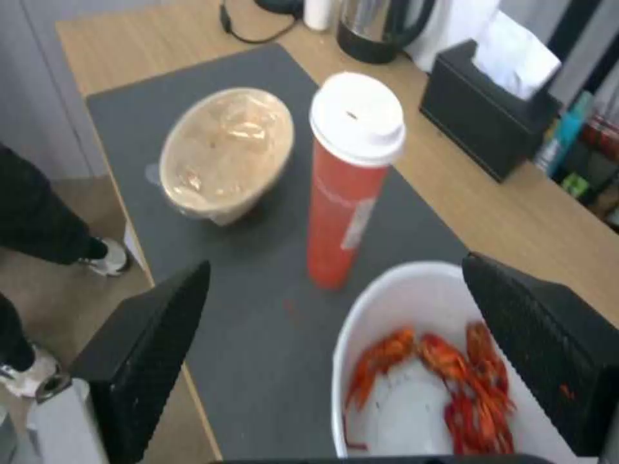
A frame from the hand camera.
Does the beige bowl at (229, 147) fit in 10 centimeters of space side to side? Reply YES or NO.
NO
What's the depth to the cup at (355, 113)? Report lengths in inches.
10.7 inches
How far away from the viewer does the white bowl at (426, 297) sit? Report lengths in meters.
0.342 meters
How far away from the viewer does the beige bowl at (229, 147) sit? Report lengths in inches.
18.8 inches
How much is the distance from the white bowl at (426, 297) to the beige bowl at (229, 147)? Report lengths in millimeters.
322 millimeters
